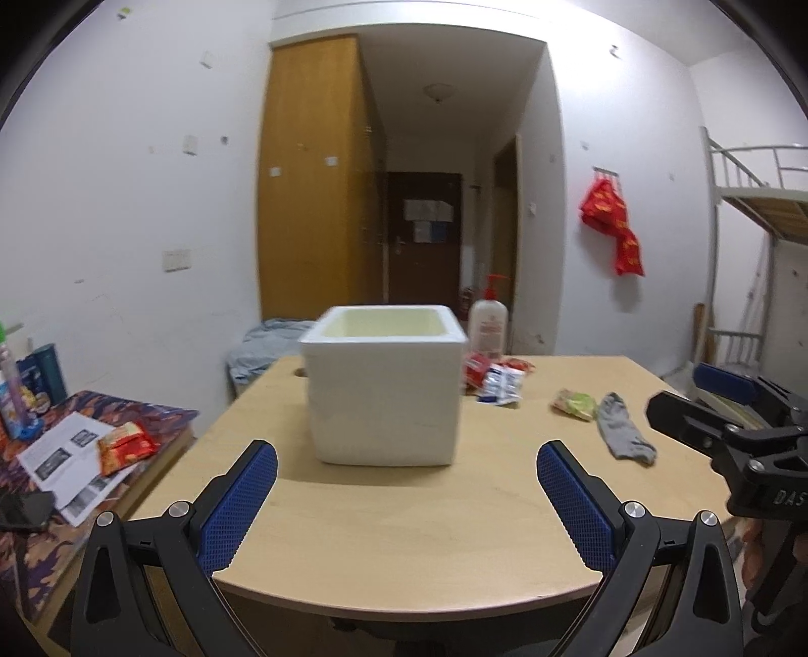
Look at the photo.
Sweeping your gaze from the left side of the picture, which of the lotion pump bottle at column 487, row 323 or the grey sock at column 622, row 429 would you notice earlier?
(a) the grey sock
(b) the lotion pump bottle
(b)
If the photo were rotated 180 degrees, would the lotion pump bottle at column 487, row 323 be to the left or right of the grey sock at column 622, row 429?
(a) right
(b) left
(a)
If the camera focused exactly on the lotion pump bottle at column 487, row 323, would the grey sock at column 622, row 429 be blurred because it lies in front of the focus or behind the focus?
(a) behind the focus
(b) in front of the focus
(b)
